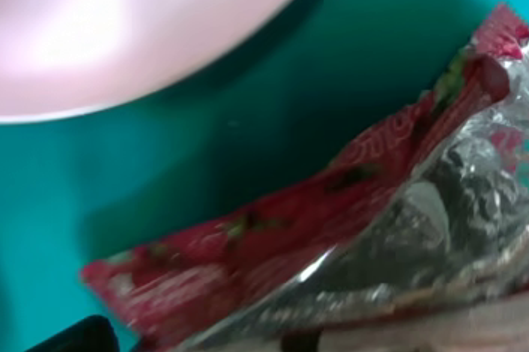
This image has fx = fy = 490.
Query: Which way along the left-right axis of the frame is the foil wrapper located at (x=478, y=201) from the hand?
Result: Right
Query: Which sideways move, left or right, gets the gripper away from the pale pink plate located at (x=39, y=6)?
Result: Right
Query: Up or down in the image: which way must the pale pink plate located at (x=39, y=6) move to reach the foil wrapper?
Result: Down
